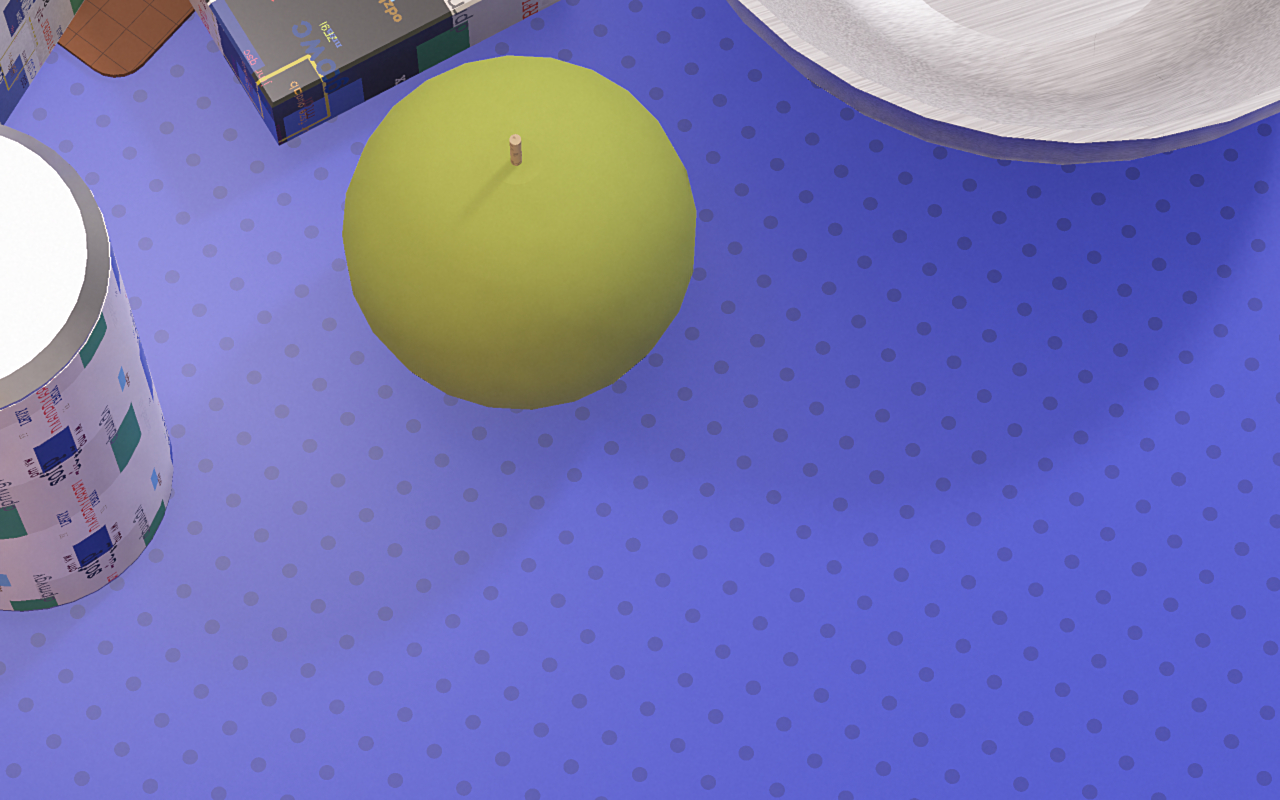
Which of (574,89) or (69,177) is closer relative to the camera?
(69,177)

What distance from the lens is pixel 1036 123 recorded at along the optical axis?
0.84 m

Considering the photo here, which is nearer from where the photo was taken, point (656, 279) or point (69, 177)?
point (69, 177)

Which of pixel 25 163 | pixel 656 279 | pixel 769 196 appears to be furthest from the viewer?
pixel 769 196

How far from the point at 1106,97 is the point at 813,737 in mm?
170

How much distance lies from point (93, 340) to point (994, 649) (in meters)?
0.22

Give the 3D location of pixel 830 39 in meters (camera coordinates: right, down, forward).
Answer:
(0.045, -0.085, 0.842)

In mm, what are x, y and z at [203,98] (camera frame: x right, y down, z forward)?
(-104, -72, 855)

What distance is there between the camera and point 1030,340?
83.3cm

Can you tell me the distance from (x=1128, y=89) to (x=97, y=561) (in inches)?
10.46

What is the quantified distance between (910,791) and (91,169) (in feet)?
0.80

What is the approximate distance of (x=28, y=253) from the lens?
0.70 metres

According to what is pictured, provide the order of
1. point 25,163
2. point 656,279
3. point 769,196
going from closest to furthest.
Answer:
point 25,163 < point 656,279 < point 769,196

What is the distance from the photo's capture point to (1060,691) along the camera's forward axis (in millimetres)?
801

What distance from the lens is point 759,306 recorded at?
83.6 cm

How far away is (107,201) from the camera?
2.770 ft

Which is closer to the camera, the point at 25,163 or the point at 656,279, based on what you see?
the point at 25,163

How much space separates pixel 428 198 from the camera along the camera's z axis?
76.9cm

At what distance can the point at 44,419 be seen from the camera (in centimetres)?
71.2

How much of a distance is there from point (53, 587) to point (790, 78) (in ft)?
0.70

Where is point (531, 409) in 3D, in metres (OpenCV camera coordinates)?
(-0.024, 0.002, 0.801)

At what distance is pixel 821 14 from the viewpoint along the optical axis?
84.8 centimetres

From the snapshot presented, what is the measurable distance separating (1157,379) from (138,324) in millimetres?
237
